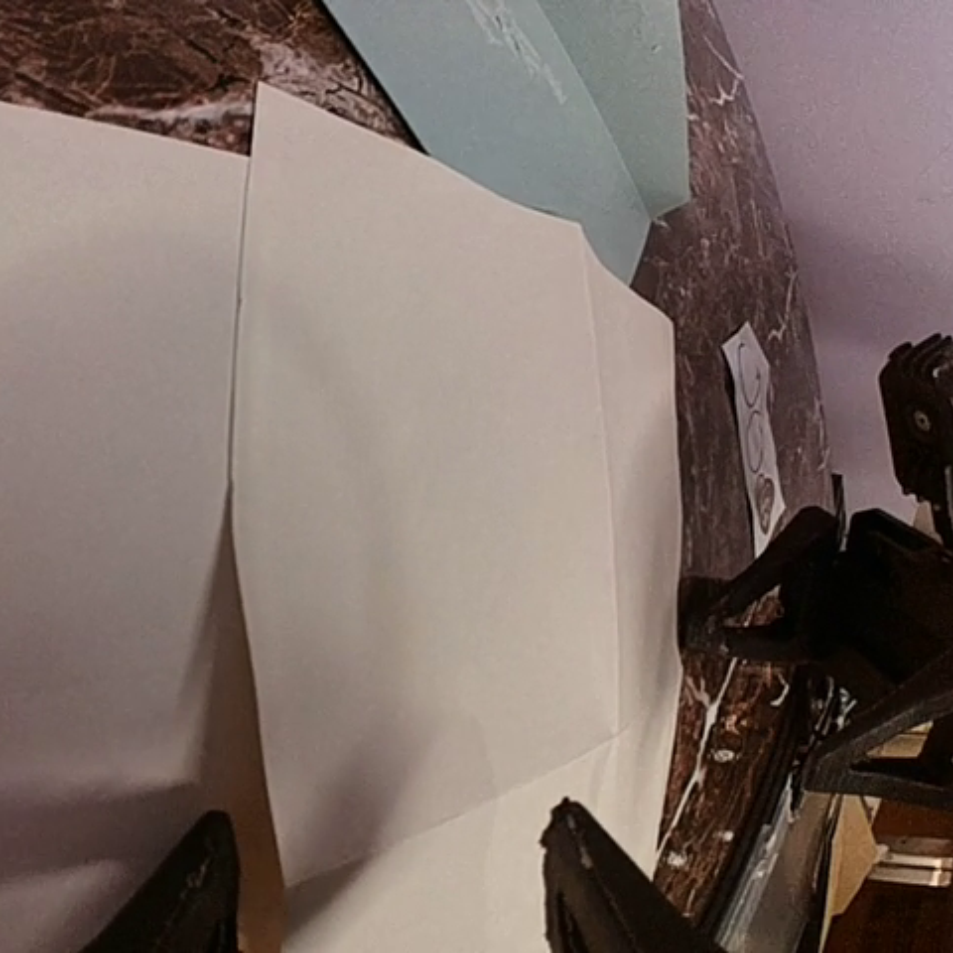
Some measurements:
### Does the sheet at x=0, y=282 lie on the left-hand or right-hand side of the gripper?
left

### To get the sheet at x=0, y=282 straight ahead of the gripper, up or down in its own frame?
up

